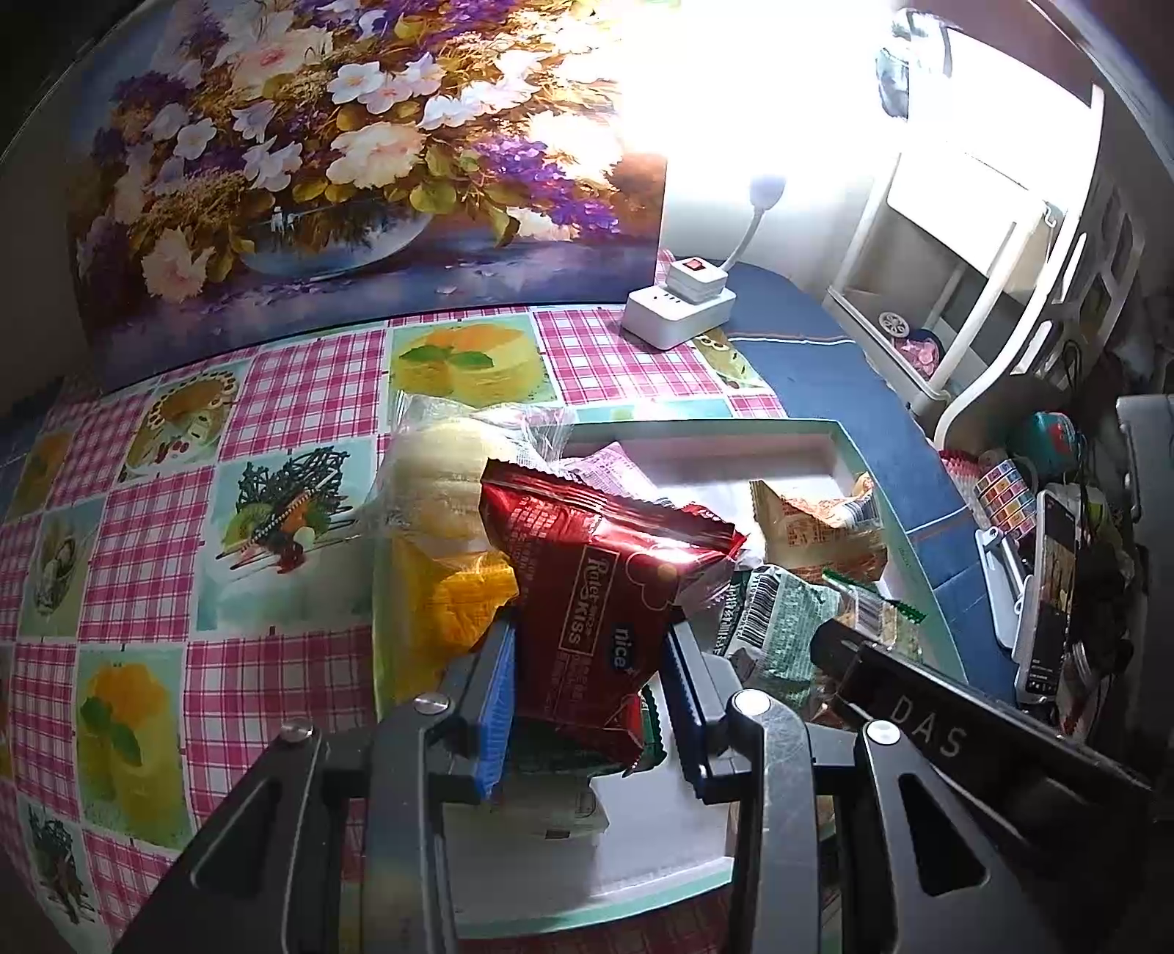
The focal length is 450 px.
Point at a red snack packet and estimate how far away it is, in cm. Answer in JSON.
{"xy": [601, 564], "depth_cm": 11.4}
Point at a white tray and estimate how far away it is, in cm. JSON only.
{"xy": [662, 846], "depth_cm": 15.2}
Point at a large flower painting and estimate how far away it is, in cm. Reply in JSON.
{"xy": [483, 164], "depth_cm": 27.3}
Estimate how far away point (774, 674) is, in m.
0.17
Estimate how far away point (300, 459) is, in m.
0.24
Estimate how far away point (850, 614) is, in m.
0.15
